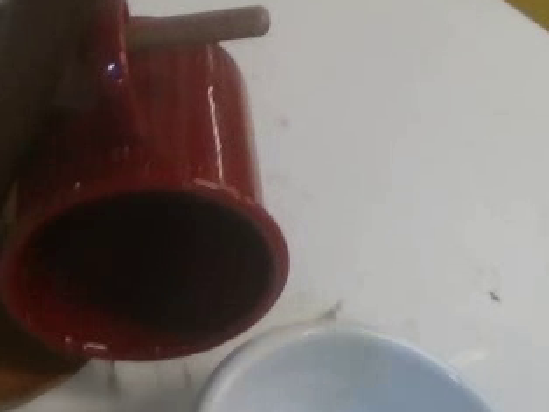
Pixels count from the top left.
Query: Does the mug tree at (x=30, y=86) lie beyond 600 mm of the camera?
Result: No.
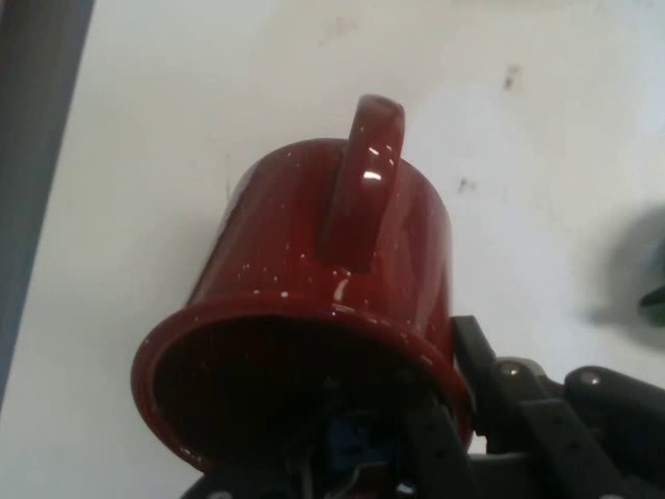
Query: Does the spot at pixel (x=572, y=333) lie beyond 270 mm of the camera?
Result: Yes.
